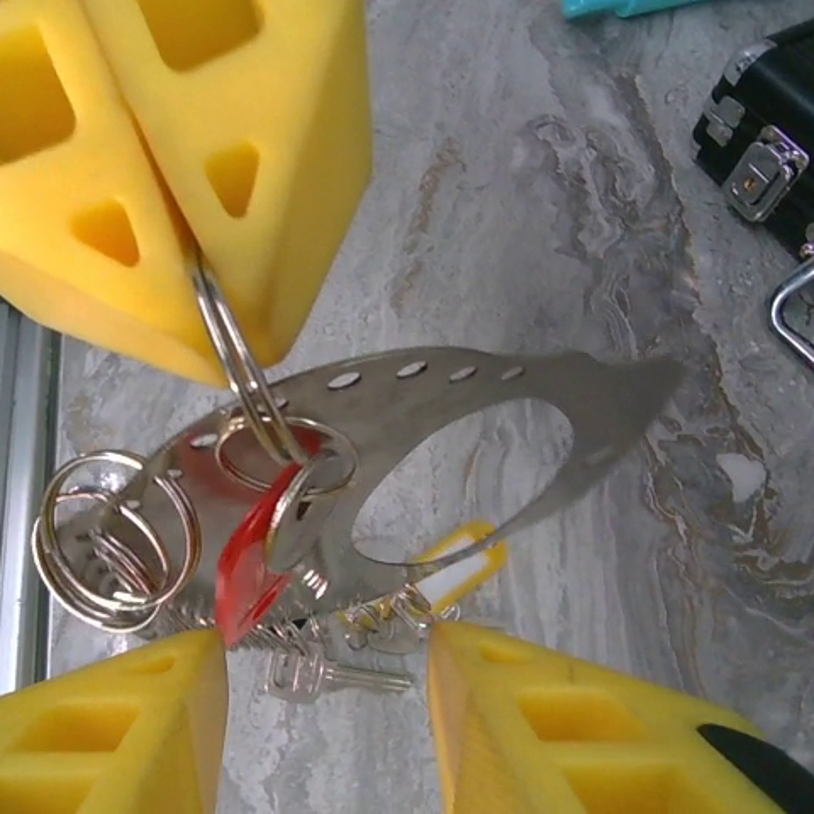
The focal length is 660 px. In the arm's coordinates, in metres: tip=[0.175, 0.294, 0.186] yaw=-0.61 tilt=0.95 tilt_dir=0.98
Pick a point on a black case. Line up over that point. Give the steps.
Black case: pixel (811, 85)
Where the gripper would land: (345, 731)
Offset right in the image ≈ 0.210 m
Offset up in the image ≈ 0.243 m
Image right, in the arm's axes = (cos(yaw), sin(yaw)) = (cos(-0.61), sin(-0.61)) = (0.820, -0.573)
Image up, in the arm's axes = (-sin(yaw), cos(yaw)) = (0.573, 0.820)
Move = offset right × image right + offset up × image up = 0.210 × (0.820, -0.573) + 0.243 × (0.573, 0.820) = (0.311, 0.079) m
New position = tip + move = (0.175, 0.294) + (0.311, 0.079) = (0.486, 0.373) m
Length of the move = √(0.311² + 0.079²) = 0.321 m
Lined up to begin with (within 0.02 m)? 0.321 ≥ 0.02, so no
